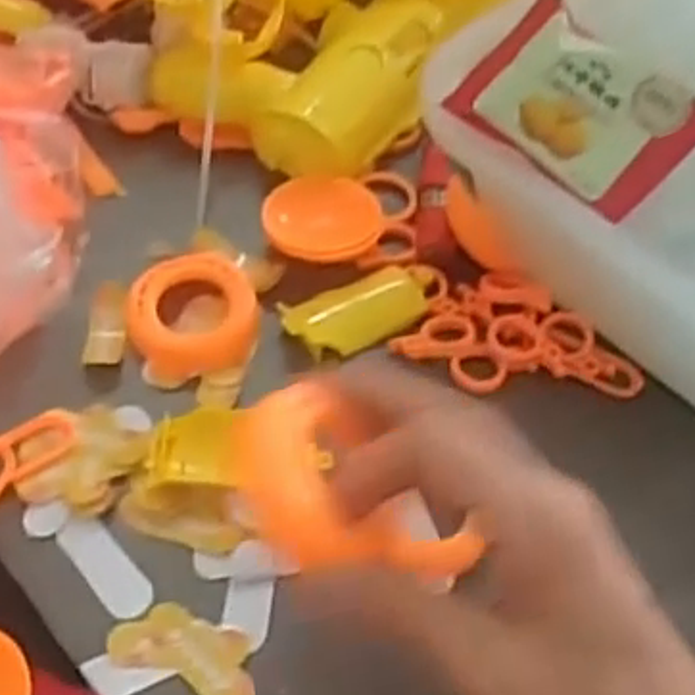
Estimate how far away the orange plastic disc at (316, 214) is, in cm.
50.8
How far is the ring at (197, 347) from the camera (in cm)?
48.4
